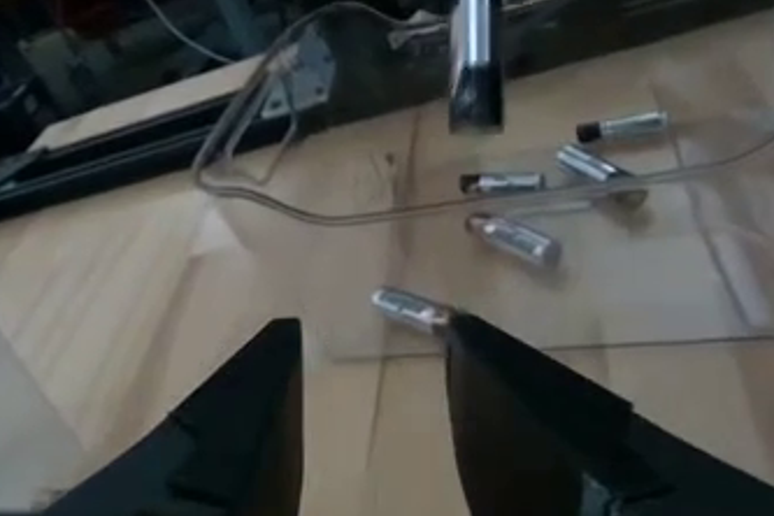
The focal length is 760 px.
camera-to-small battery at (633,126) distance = 38.4 centimetres.
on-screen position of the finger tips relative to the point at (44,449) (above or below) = Above.
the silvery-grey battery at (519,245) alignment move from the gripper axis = Right: 9.5 centimetres / down: 7.6 centimetres.
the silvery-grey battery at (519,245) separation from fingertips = 26.6 centimetres.
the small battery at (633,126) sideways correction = Right: 16.2 centimetres.
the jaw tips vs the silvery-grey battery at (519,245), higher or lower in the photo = Lower.
